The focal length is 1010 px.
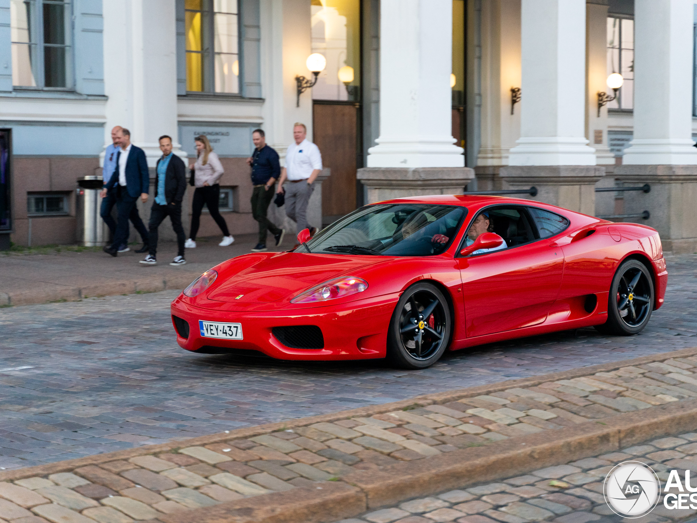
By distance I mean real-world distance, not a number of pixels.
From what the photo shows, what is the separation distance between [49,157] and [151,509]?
531 inches

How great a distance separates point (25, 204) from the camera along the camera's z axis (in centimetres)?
1633

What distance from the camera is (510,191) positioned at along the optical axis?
15057 millimetres

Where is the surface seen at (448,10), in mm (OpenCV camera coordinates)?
(1411, -3556, 14359)

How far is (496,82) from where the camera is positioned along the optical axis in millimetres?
23481

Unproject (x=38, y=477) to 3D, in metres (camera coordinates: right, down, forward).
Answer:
(-1.33, 0.93, 4.36)

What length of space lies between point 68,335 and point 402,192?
6102 mm

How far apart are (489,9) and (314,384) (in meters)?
18.2

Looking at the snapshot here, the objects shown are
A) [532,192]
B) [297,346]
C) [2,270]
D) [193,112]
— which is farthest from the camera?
[193,112]

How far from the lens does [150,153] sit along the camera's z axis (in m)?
17.3

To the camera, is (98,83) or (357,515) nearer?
(357,515)

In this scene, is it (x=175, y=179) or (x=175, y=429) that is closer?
(x=175, y=429)

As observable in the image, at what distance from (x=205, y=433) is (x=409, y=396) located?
1.47m

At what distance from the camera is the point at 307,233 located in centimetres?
847

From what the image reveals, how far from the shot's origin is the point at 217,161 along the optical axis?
16387 mm

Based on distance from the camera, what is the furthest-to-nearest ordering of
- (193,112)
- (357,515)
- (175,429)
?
(193,112) → (175,429) → (357,515)

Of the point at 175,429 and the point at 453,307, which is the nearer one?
the point at 175,429

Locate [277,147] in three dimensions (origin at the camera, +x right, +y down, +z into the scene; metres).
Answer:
(-1.35, -2.18, 19.46)

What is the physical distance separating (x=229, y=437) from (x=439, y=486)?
3.50 ft

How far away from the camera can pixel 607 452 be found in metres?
5.38

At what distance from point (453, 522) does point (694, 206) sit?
1462 cm

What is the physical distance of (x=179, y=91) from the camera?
18.3 m

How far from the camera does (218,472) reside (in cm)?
452
